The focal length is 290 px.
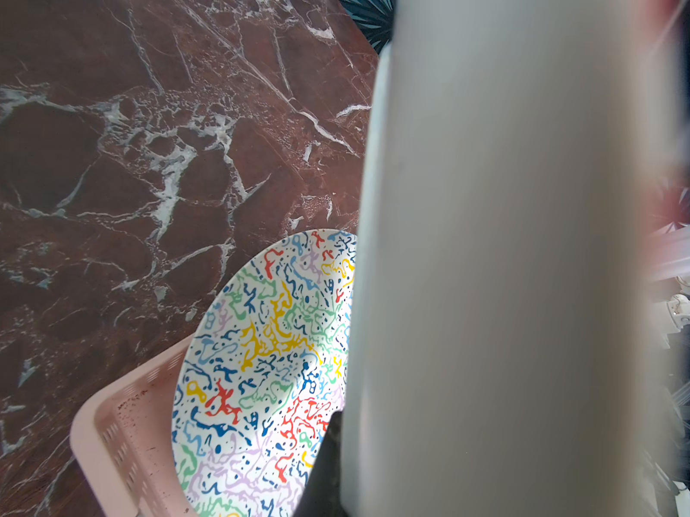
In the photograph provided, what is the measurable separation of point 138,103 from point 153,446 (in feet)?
1.025

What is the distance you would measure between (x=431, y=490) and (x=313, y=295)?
21.5 cm

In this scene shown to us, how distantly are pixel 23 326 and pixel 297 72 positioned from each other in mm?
442

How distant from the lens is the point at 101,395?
6.70 inches

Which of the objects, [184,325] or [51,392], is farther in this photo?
[184,325]

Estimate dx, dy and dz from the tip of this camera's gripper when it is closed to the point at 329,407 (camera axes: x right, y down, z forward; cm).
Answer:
(-1.9, 9.1, 19.9)

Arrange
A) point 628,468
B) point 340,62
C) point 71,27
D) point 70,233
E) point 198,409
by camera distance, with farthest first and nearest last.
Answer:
point 340,62, point 71,27, point 70,233, point 198,409, point 628,468

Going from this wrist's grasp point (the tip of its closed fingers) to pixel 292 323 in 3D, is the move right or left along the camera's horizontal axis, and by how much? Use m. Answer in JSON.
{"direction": "left", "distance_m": 0.050}

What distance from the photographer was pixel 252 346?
0.232 m

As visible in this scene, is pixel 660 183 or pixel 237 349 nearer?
pixel 660 183

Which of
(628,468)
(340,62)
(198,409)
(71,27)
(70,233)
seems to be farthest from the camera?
(340,62)

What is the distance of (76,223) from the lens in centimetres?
25.7

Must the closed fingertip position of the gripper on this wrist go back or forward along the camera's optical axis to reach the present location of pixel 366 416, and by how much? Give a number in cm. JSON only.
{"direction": "back", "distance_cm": 2.2}

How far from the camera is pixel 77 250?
0.828 ft

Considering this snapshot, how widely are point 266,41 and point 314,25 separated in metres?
0.136

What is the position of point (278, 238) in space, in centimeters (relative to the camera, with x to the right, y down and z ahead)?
(-8.1, -2.2, 35.9)

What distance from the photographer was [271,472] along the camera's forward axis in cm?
25.0

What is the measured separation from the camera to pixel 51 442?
212 millimetres

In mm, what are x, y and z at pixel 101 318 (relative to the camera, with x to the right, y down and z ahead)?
(-199, 46, 247)

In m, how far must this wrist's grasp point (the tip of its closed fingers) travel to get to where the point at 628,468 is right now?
0.067

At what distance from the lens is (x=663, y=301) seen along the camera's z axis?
3.408ft

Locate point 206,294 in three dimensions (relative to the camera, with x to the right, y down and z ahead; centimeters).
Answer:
(-13.7, 3.4, 29.5)

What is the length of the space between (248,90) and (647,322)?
1.501 ft

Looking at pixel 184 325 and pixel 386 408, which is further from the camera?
pixel 184 325

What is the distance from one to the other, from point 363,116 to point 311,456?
0.496 metres

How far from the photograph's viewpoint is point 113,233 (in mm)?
269

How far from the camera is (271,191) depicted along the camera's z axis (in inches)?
14.69
